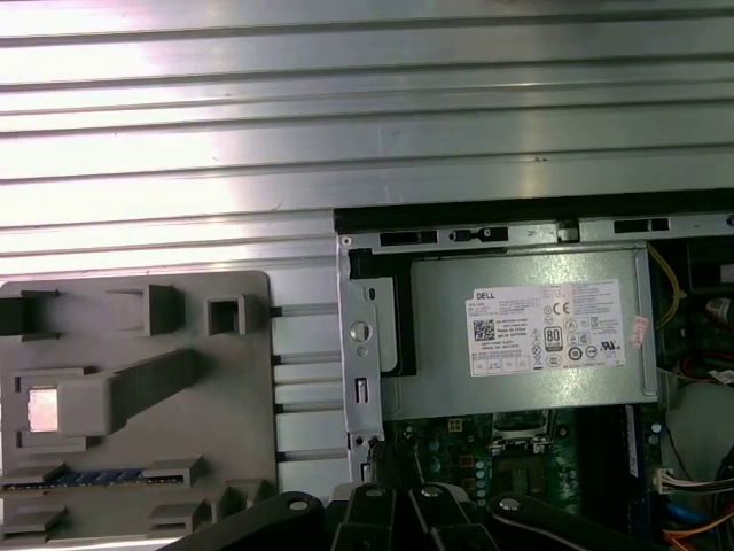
1. Out of pixel column 526, row 356 and pixel column 104, row 312, which is closer in?
pixel column 526, row 356
2. Estimate, in the real 3D scene, the distance from pixel column 704, row 86 to pixel column 104, row 312. Report lengths in mm.
546 millimetres
3. What's the range from the camera to pixel column 148, row 212? Report lengths in mm.
378 millimetres
4. Pixel column 704, row 86 — depth? Report lengths in mm.
392 millimetres
5. Guess how far pixel column 337, row 471 is from the lens. Report lengths in mm.
373 millimetres
